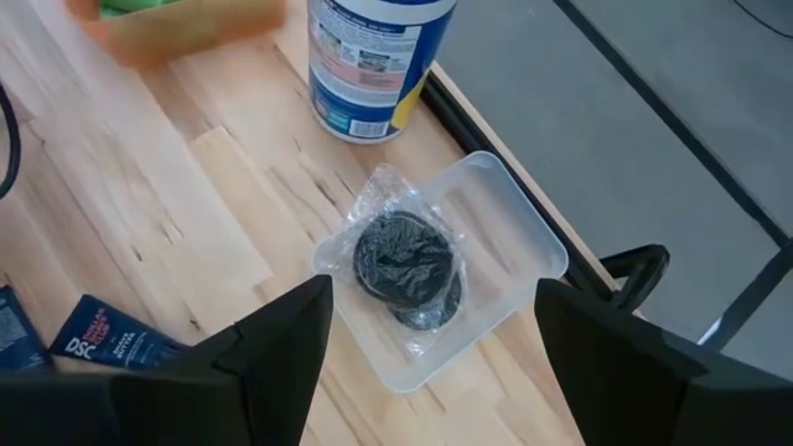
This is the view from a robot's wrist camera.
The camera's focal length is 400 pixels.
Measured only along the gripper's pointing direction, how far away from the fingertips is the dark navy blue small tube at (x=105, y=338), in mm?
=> 154 mm.
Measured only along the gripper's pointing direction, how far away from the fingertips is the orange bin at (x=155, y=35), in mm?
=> 297 mm.
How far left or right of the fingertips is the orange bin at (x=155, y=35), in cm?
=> 22.7 cm left.
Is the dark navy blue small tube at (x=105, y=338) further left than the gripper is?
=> Yes.
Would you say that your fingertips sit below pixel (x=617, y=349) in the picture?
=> No.
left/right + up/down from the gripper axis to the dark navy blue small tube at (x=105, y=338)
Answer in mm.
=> 229 mm left, then 129 mm down.
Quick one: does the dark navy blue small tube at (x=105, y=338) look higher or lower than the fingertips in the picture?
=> Lower.
